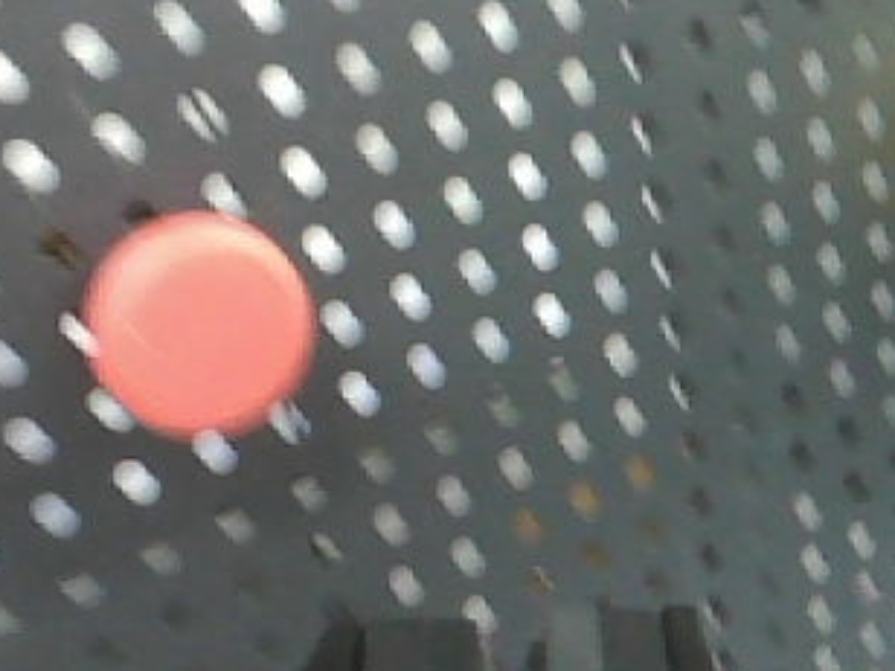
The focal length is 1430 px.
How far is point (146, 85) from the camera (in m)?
0.251
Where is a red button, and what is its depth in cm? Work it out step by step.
Pixel: (201, 309)
Edges: (119, 244), (277, 402)
Size in the image = √((277 − 119)² + (402 − 244)²) = 223 px
Physical size ≈ 4.1 cm
Depth = focal length × physical size / size in the image = 1430 × 4.1 / 223 = 26.3 cm
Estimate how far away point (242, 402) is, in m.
0.259
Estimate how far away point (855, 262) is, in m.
0.350
